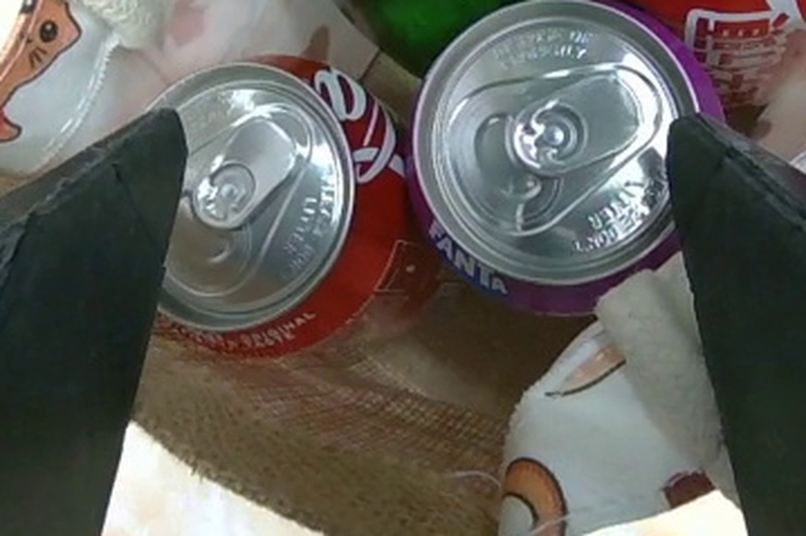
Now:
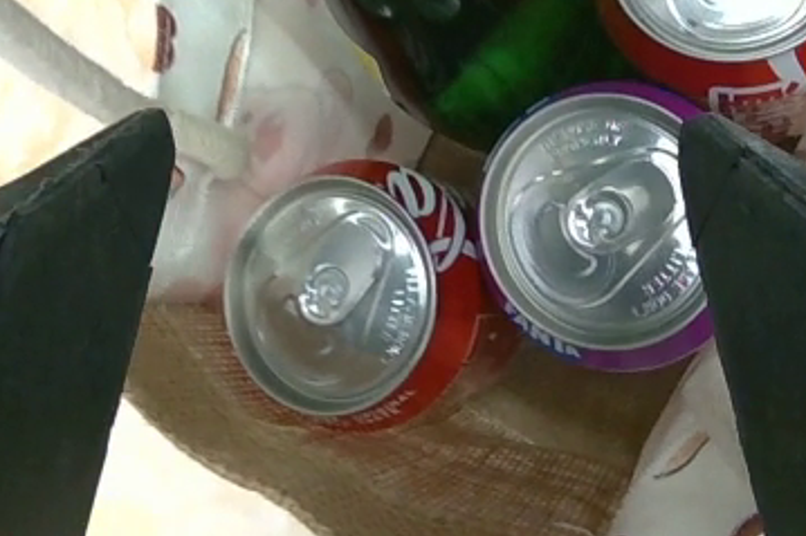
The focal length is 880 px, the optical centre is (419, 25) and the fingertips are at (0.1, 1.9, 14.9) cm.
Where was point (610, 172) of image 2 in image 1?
[568, 87]
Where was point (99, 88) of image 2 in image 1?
out of view
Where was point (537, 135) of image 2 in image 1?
[492, 40]
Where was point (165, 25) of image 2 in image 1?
out of view
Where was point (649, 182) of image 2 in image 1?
[610, 103]
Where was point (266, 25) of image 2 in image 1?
out of view
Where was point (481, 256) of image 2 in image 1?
[410, 171]
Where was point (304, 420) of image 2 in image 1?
[182, 334]
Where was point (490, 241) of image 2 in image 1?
[423, 151]
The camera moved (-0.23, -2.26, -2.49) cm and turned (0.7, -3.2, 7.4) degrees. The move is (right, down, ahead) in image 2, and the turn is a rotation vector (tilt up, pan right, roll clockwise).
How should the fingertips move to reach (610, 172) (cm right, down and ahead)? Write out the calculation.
Same point in image 1: (568, 87)
Lens distortion: small
Without the rotation = (568, 87) rotated by (-0.7, 3.2, -7.4) degrees = (627, 75)
Shift in y = 75 - 172 = -97 px
Pixels from centre = 75 - 25 = 50 px
Depth = (focal length * move down - pixels from centre * move ahead) / shift = (880 * (-2.26) - 50 * (-2.49)) / (-97) = (-1988.8 - (-124.5)) / (-97) = -1864.3 / (-97) = 19.2 cm
Right of the camera = (x - centre x) * depth / focal length = (610 - 419) * 19.2 / 880 = 4.2 cm
Down from the camera = (y - centre y) * depth / focal length = (172 - 25) * 19.2 / 880 = 3.2 cm
From the fingertips = (right, down, depth) - fingertips = (4.2, 3.2, 19.2) - (0.1, 1.9, 14.9) = (4.1, 1.3, 4.3) cm
Would closing now pinch that exact spot? no
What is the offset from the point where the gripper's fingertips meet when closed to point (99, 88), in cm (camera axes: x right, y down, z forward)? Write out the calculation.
Same point in image 1: out of view, so can't triangulate
Depth ≈ 16.7 cm
Right of the camera = (x - centre x) * depth / focal length = (99 - 419) * 16.7 / 880 = -6.1 cm
Down from the camera = (y - centre y) * depth / focal length = (88 - 25) * 16.7 / 880 = 1.2 cm
From the fingertips = (right, down, depth) - fingertips = (-6.1, 1.2, 16.7) - (0.1, 1.9, 14.9) = (-6.2, -0.7, 1.8) cm
Would closing now pinch that exact spot? no
